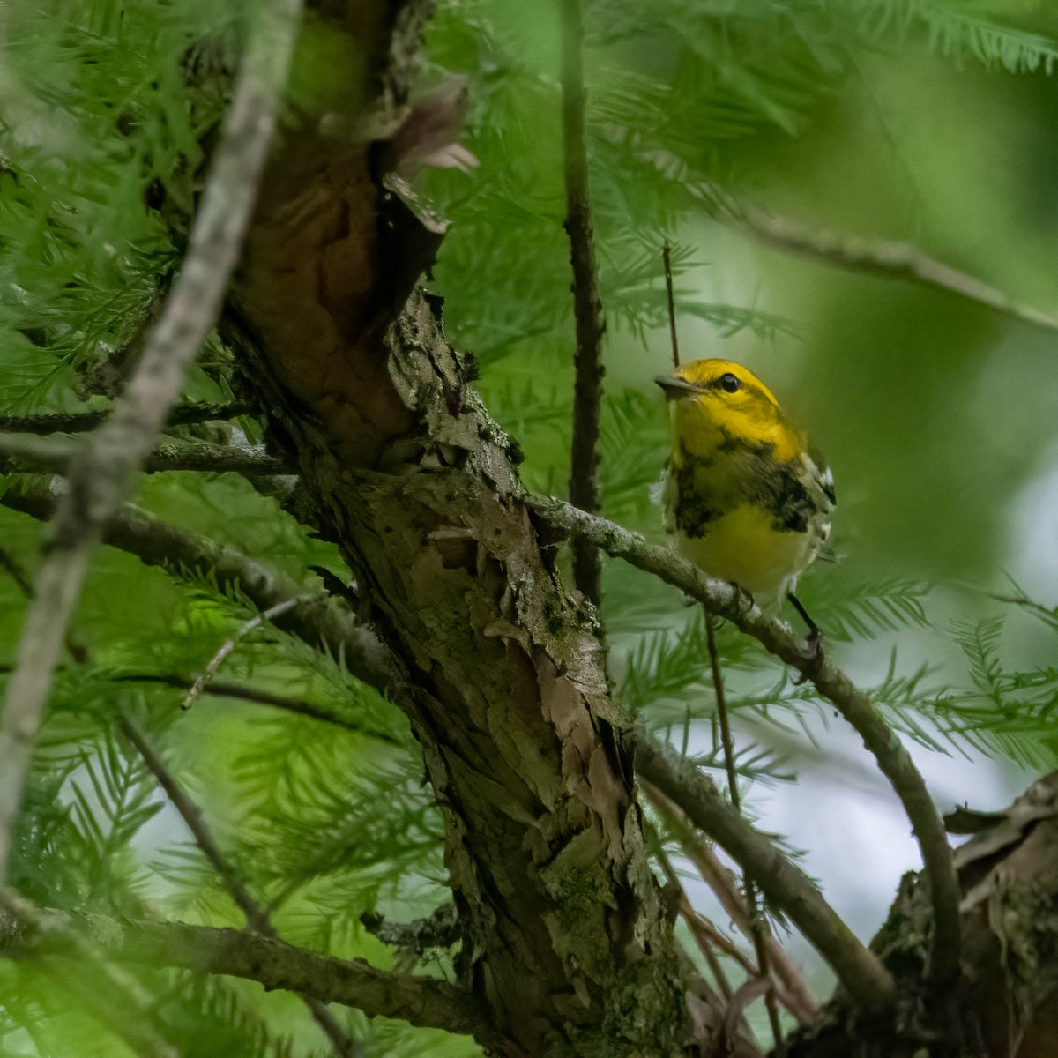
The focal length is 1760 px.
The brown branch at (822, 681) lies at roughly 44 centimeters from the camera.
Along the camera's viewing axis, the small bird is 56 centimeters out.
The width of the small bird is 5 centimeters.
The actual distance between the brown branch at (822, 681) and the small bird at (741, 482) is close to 13 centimeters.
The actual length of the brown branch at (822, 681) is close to 15 centimeters.
